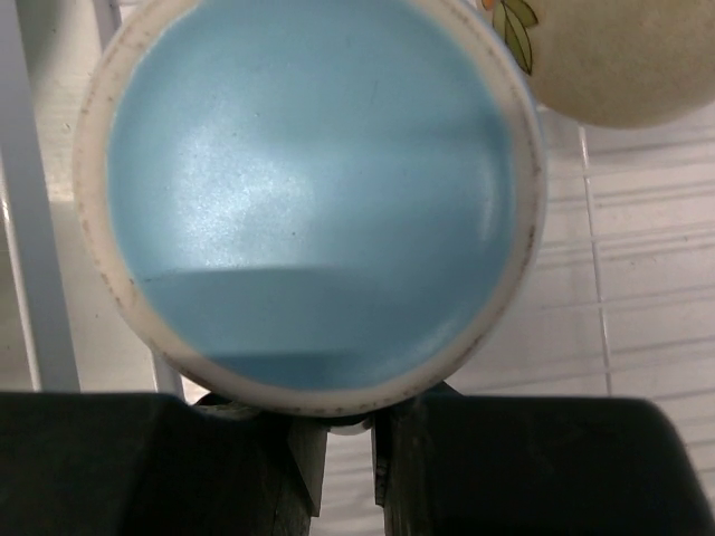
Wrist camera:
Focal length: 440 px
Query: How far from the camera would you say point (507, 269) is? No need to be exact.
Result: 7 centimeters
Query: What's the distance to point (296, 184) from the camera position? No need to be exact.
Result: 7 centimeters
Query: Is point (59, 72) at less than 40 centimeters from the camera? Write 1 for yes and 0 for no.
Result: 1
Query: Is the distance from the camera to point (184, 487) greater than the distance to point (453, 105)? Write 1 for yes and 0 for no.
Result: 0
Query: Camera distance of point (410, 259)? No need to be exact.
Result: 7 centimeters
Query: How far into the scene is point (201, 273), counting from the camera? No need to be exact.
Result: 7 centimeters
Query: Kindly provide the distance between point (184, 487) and point (410, 259). No need to be exact.
Result: 5 centimeters
